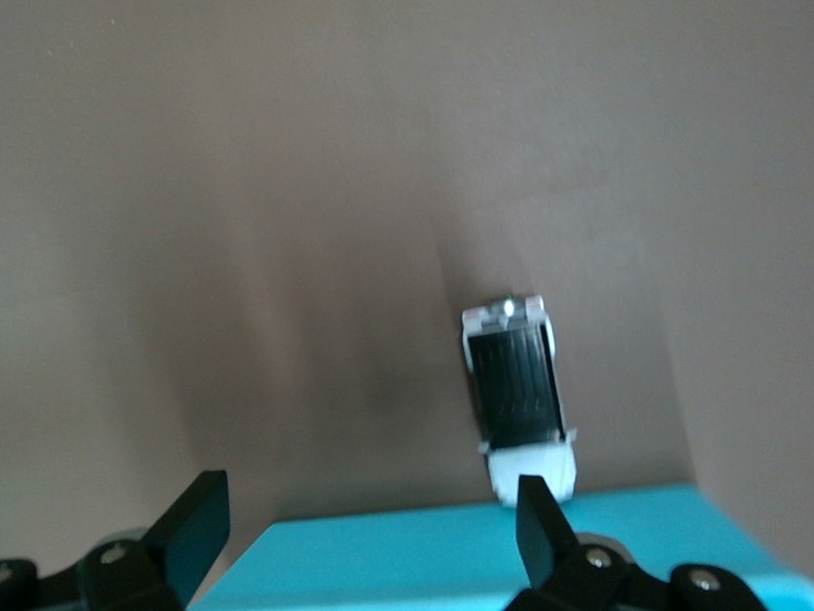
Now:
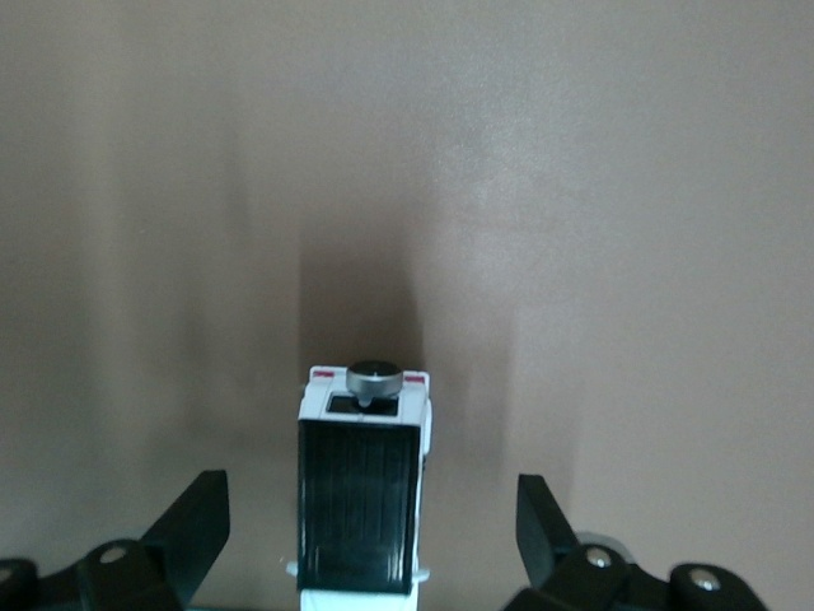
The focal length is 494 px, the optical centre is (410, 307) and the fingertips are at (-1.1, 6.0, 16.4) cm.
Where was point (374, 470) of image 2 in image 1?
[522, 359]
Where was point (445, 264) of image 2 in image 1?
[533, 224]
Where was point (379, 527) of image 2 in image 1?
[534, 397]
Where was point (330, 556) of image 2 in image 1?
[505, 424]
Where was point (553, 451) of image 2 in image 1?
[649, 334]
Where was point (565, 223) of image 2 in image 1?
[611, 173]
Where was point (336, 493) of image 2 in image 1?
[500, 381]
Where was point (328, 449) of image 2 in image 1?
[489, 353]
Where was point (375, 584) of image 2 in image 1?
[541, 431]
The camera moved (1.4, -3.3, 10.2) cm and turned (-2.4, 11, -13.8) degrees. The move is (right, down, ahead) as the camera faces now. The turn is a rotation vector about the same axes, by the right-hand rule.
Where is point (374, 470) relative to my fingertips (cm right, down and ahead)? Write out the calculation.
Same point in image 1: (522, 359)
Lens distortion: small
With the camera's turn undone = (522, 359) rotated by (2.4, -11, 13.8) degrees = (413, 351)
Parallax in y = 351 − 470 = -119 px
Pixels from centre = 351 − 307 = 44 px
Depth = (focal length × move down − pixels from centre × move ahead) / parallax = (494 × (-3.3) − 44 × 10.2) / (-119) = (-1630.2 − 448.8) / (-119) = -2079 / (-119) = 17.5 cm
Right of the camera = (x − centre x) × depth / focal length = (374 − 410) × 17.5 / 494 = -1.3 cm
Down from the camera = (y − centre y) × depth / focal length = (470 − 307) × 17.5 / 494 = 5.8 cm
From the fingertips = (right, down, depth) − fingertips = (-1.3, 5.8, 17.5) − (-1.1, 6.0, 16.4) = (-0.2, -0.2, 1.1) cm
Between the fingers? maybe
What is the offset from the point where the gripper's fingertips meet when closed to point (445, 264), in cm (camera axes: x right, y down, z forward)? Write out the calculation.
Same point in image 1: (533, 224)
Lens distortion: small
With the camera's turn undone = (533, 224) rotated by (2.4, -11, 13.8) degrees = (455, 226)
Parallax in y = 226 − 264 = -38 px
Pixels from centre = 226 − 307 = -81 px
Depth = (focal length × move down − pixels from centre × move ahead) / parallax = (494 × (-3.3) − (-81) × 10.2) / (-38) = (-1630.2 − (-826.2)) / (-38) = -804 / (-38) = 21.2 cm
Right of the camera = (x − centre x) × depth / focal length = (445 − 410) × 21.2 / 494 = 1.5 cm
Down from the camera = (y − centre y) × depth / focal length = (264 − 307) × 21.2 / 494 = -1.8 cm
From the fingertips = (right, down, depth) − fingertips = (1.5, -1.8, 21.2) − (-1.1, 6.0, 16.4) = (2.6, -7.8, 4.8) cm
Between the fingers? no
